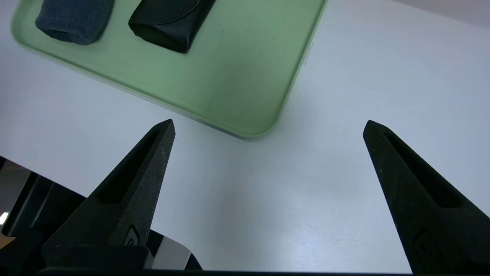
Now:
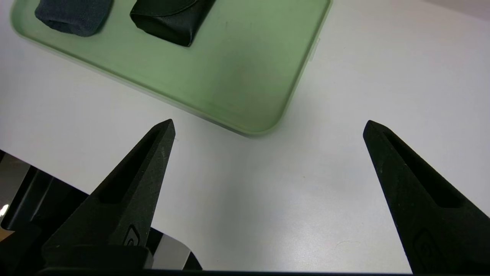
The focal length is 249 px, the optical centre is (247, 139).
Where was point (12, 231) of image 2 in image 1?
[13, 238]
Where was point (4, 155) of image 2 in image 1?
[5, 161]
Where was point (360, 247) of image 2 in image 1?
[357, 245]
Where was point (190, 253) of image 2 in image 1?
[191, 255]
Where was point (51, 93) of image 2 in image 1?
[51, 100]
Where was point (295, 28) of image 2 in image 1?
[288, 33]
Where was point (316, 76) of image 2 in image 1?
[310, 79]
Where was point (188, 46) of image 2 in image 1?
[185, 52]
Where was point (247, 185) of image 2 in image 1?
[245, 186]
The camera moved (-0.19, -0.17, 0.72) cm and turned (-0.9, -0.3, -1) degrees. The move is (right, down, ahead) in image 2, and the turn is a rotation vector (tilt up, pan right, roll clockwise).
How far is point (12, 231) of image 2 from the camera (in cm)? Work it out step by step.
In image 1: (13, 238)
Lens distortion: small
With the camera's turn undone = (13, 238) rotated by (0.9, 0.3, 1) degrees = (15, 229)
Shift in x = 15 - 12 = 3 px, too small to triangulate
Depth by eye ≈ 41.2 cm
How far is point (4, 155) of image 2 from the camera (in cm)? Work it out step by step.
In image 1: (5, 161)
Lens distortion: small
With the camera's turn undone = (5, 161) rotated by (0.9, 0.3, 1) degrees = (7, 153)
Shift in x = 7 - 4 = 3 px, too small to triangulate
Depth by eye ≈ 41.0 cm
